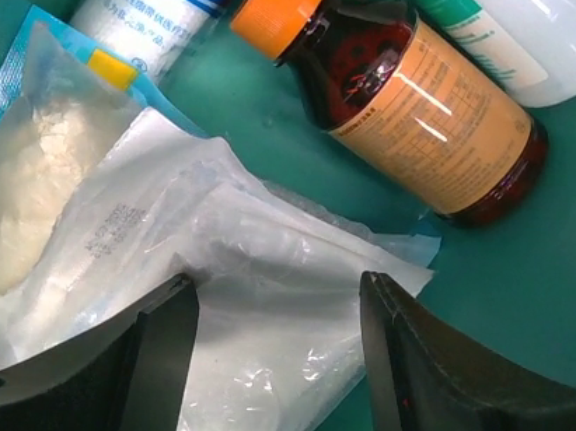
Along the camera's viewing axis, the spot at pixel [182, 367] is 13.2 centimetres out.
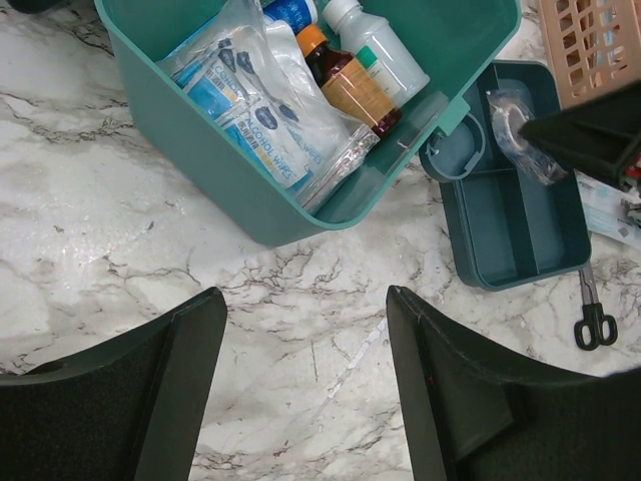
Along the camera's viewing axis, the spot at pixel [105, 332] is 25.5 centimetres out.
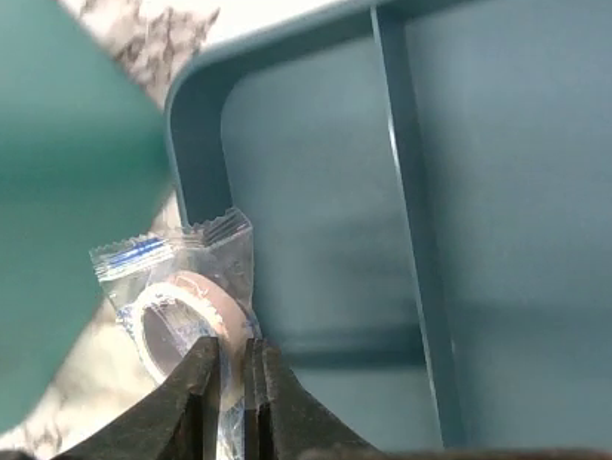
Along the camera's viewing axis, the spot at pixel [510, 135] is 17.7 centimetres out.
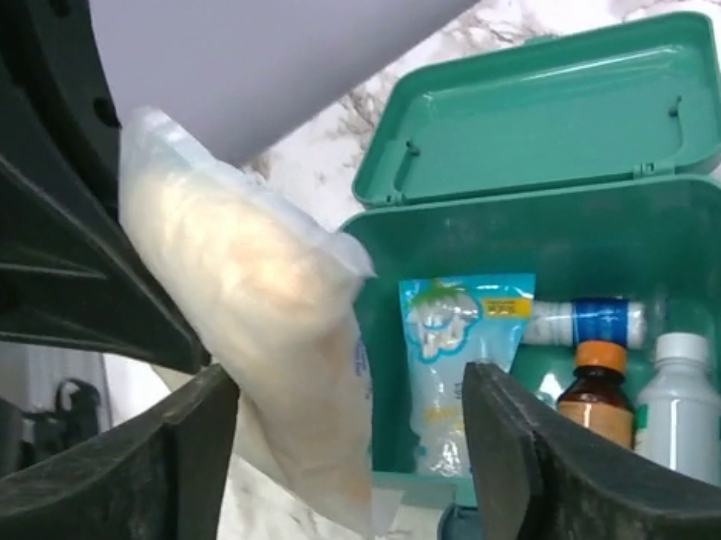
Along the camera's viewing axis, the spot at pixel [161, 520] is 9.4 centimetres out.
